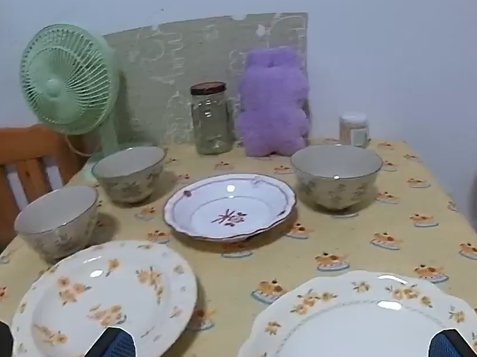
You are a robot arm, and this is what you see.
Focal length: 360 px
What's the grasp width for the top bowl at pixel (x=345, y=164)? Measure in millimeters. Leave out the unit. 101
So how far away from us is the top bowl at pixel (x=345, y=164) in this picture? Measure in millimeters. Leave out the unit. 521
Q: distance between the green fan at pixel (x=70, y=76) and the top bowl at pixel (x=345, y=164)? Measure in millimeters. Leave out the unit. 478
